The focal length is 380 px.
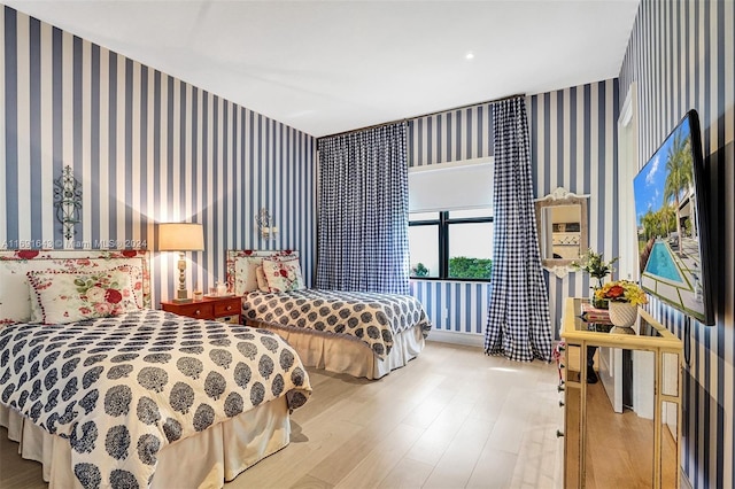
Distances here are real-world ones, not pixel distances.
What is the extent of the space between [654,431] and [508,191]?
123 inches

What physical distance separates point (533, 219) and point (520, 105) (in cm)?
127

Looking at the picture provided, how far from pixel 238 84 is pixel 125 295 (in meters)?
2.33

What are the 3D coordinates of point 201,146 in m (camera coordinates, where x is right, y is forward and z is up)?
(-1.81, 4.15, 1.07)

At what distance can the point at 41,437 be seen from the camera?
210 cm

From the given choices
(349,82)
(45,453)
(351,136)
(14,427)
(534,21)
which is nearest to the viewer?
(45,453)

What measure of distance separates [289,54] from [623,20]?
2.60 meters

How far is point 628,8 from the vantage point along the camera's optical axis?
2654 millimetres

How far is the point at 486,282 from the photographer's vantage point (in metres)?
4.55

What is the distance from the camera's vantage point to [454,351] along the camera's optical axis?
14.4 feet

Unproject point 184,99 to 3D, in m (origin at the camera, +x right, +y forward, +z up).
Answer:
(-1.90, 3.95, 1.51)

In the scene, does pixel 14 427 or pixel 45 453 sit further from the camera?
pixel 14 427

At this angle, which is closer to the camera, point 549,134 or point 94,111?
point 94,111

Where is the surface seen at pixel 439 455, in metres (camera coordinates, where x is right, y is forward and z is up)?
(0.42, 2.22, -1.23)

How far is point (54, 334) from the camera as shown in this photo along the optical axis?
90.2 inches

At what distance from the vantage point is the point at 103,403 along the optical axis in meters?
1.58

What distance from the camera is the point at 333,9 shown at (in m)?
2.67

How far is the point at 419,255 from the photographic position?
202 inches

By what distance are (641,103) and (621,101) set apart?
112 cm

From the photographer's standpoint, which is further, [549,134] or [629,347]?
[549,134]

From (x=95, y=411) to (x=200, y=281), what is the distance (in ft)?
8.64

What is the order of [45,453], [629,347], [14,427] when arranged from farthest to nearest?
[14,427], [45,453], [629,347]

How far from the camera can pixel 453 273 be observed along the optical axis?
4.85m
